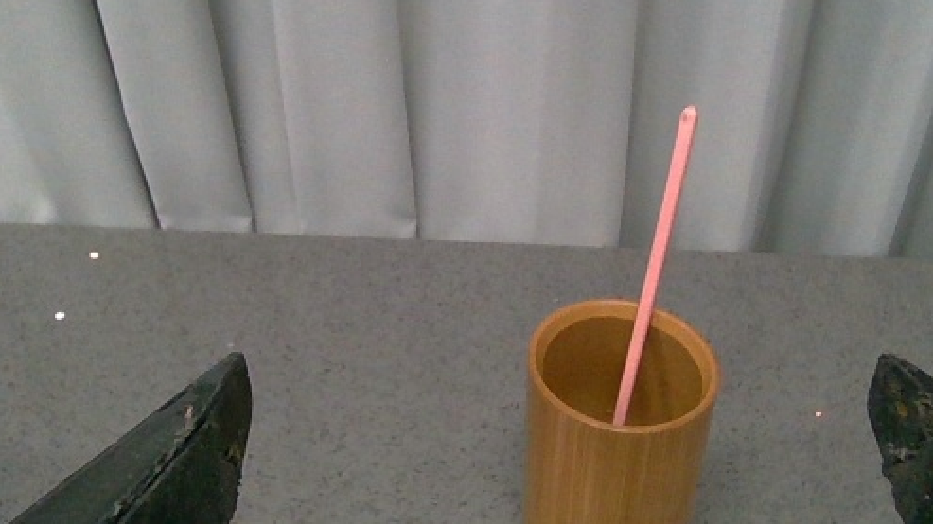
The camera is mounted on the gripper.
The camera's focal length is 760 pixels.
Using the camera on my hand, how far up or down is the holder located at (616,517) from where I point? A rough figure will do. Answer in a sentence.
From the hand camera's perspective, the holder is offset from the gripper centerline by 21 cm down.
Looking down from my wrist, is the chopstick off to my left? Yes or no?
no
quick check: the holder left or right of the tool tip
Answer in a sentence.
From the hand's current position, the holder is to the right.
How much more must the gripper move forward for its fingers to be level with the chopstick? A rough figure will do. Answer in a sentence.
The approach-axis offset between the TCP and the chopstick is 21 cm.
Distance the end effector must still advance to draw even with the holder? A rough figure will do. Answer in a sentence.
The holder lies ahead of the gripper tips, along the gripper axis, by 14 cm.
